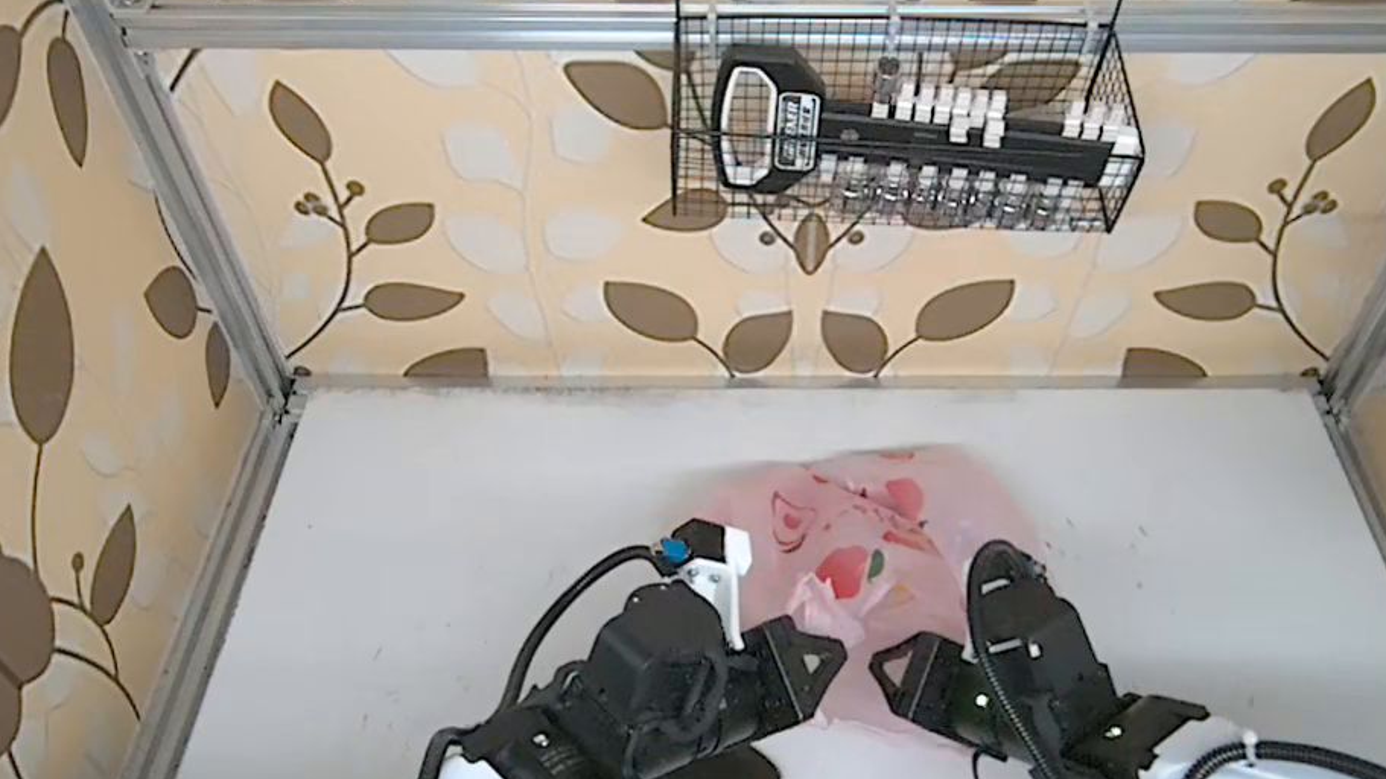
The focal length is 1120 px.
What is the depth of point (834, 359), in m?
1.252
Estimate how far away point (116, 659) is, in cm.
98.4
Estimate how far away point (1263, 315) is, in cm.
119.0
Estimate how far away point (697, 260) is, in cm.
114.6
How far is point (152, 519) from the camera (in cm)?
102.9
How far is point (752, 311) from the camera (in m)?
1.199
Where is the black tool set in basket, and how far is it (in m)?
(776, 127), 0.860 m
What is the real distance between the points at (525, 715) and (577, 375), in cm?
69.8
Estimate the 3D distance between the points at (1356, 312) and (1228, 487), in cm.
24.5
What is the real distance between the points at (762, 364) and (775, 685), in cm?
63.0
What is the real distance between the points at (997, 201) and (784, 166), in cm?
17.4
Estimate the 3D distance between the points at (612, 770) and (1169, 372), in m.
0.891
